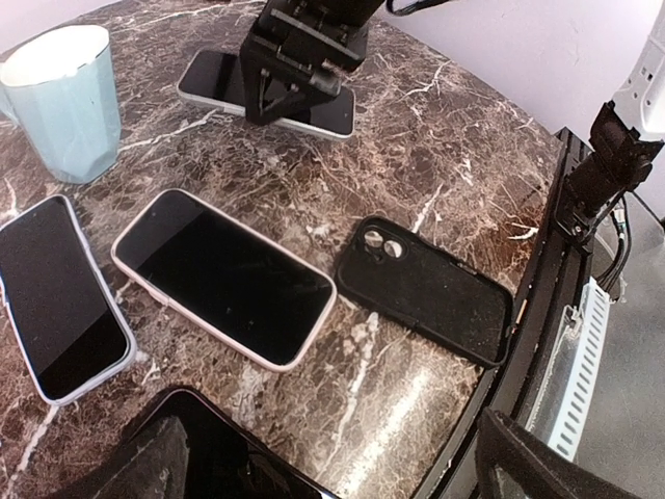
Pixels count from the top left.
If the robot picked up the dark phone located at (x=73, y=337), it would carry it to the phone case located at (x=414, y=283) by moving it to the right in the frame.
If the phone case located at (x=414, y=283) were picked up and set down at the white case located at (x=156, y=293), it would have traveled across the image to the left.
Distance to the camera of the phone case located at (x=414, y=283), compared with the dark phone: farther.
